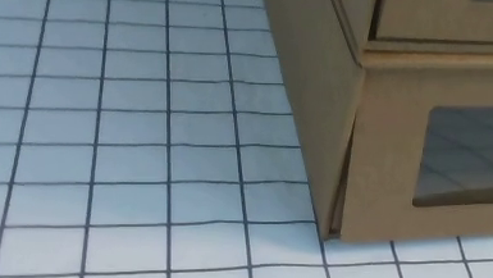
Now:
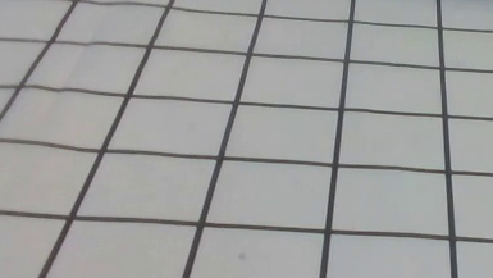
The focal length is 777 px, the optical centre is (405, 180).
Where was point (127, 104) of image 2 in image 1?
out of view
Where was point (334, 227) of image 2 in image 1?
out of view
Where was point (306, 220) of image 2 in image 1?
out of view
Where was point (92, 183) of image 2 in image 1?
out of view
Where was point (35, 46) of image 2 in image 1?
out of view
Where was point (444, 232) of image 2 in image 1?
out of view
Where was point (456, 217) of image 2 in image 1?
out of view
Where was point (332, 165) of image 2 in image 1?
out of view
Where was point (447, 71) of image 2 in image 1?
out of view
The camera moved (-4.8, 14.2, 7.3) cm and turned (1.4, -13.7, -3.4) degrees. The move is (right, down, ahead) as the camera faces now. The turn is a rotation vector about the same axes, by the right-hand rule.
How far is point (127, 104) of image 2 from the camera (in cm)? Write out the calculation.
Same point in image 1: out of view, so can't triangulate
Depth by eye ≈ 34.7 cm
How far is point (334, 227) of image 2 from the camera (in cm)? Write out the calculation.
Same point in image 1: out of view, so can't triangulate
Depth by eye ≈ 29.7 cm
